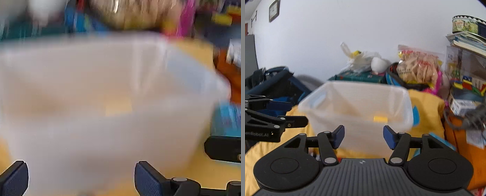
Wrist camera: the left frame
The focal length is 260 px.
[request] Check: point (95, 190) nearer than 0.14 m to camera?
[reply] Nope
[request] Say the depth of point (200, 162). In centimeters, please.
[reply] ~37.2 cm
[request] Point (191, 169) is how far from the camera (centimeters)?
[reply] ~35.8 cm
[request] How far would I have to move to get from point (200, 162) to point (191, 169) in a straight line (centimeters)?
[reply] ~2.2 cm
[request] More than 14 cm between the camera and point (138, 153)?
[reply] Yep
